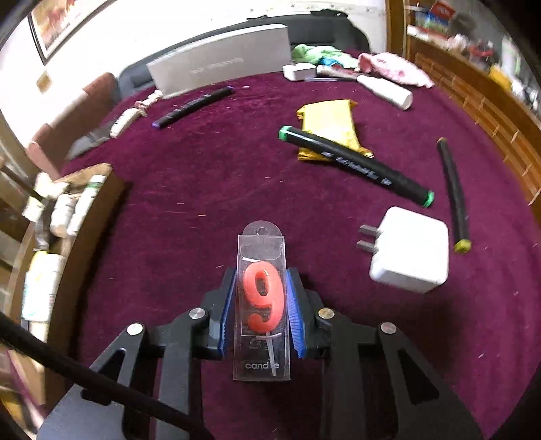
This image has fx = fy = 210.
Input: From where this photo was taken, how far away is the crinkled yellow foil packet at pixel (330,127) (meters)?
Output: 0.168
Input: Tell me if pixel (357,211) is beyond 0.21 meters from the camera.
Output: nope
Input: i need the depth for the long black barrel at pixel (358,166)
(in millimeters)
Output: 151
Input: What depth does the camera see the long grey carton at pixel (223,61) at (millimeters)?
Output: 305
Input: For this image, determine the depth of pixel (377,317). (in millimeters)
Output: 104
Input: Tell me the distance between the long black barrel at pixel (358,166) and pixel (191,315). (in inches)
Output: 6.1
